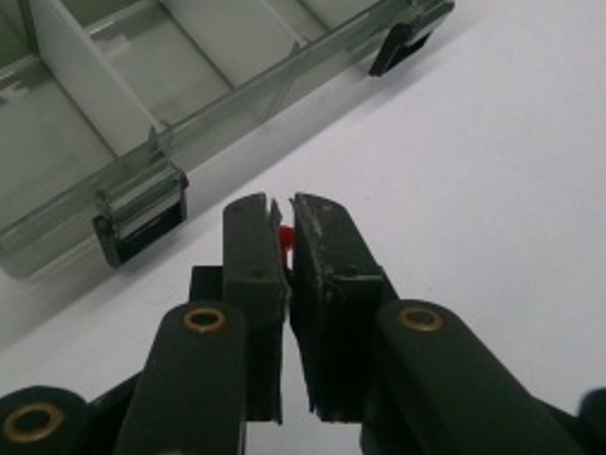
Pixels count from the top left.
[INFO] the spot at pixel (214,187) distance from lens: 167 millimeters
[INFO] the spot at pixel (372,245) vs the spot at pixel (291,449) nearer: the spot at pixel (291,449)
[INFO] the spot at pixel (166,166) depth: 126 millimeters
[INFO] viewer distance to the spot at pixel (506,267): 194 millimeters
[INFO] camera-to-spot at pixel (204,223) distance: 162 millimeters
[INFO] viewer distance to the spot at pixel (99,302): 143 millimeters
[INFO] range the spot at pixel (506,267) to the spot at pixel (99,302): 139 millimeters
